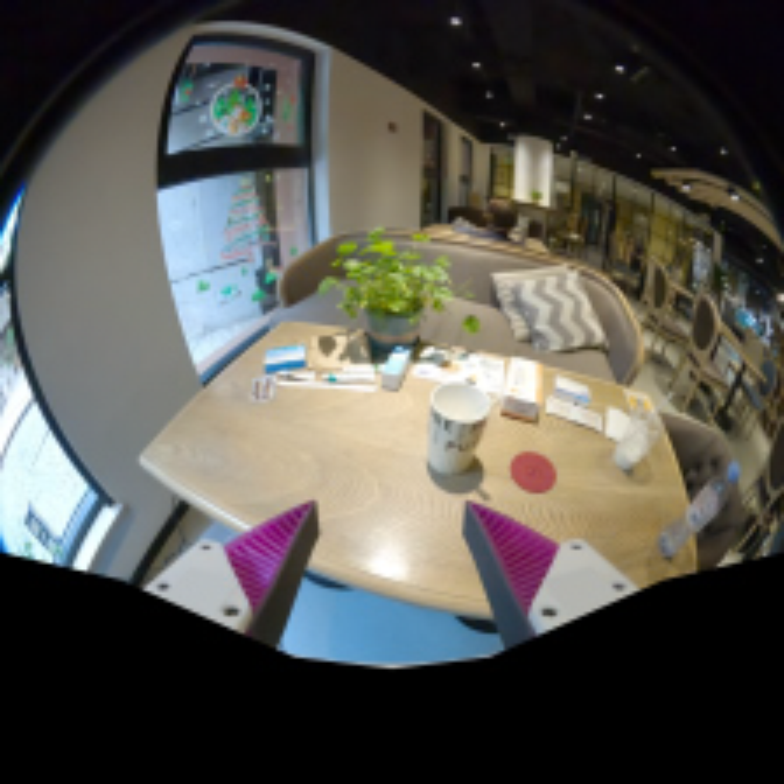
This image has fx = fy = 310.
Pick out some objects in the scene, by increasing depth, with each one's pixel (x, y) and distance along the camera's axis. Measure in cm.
1. red round coaster: [533, 470]; 48.5 cm
2. white paper cup: [460, 414]; 48.8 cm
3. small white box: [568, 390]; 63.4 cm
4. green potted plant: [390, 285]; 64.9 cm
5. small white box: [397, 365]; 65.8 cm
6. grey zigzag pillow: [558, 313]; 121.9 cm
7. grey zigzag pillow: [502, 281]; 140.7 cm
8. grey sofa: [302, 299]; 154.4 cm

